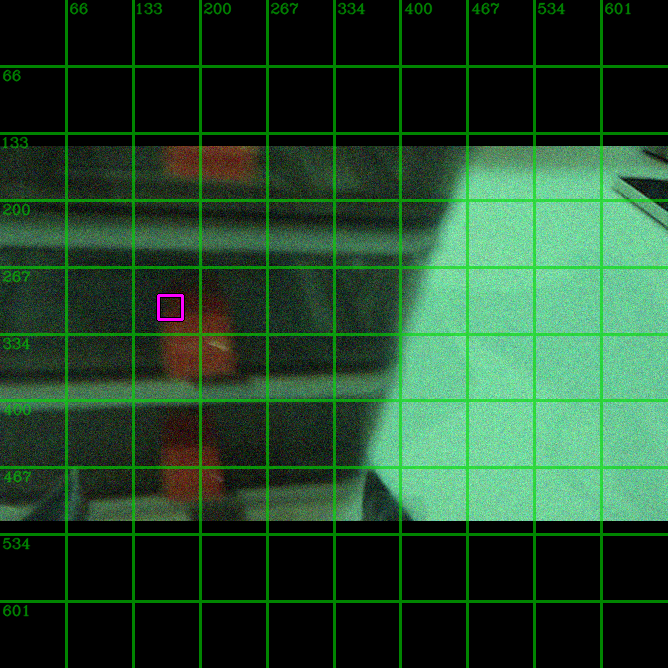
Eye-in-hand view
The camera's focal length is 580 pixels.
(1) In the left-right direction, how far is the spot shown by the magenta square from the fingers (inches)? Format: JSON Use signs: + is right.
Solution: {"right_in": -0.7}
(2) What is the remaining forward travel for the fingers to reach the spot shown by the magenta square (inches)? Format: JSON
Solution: {"result_in": 2.1}
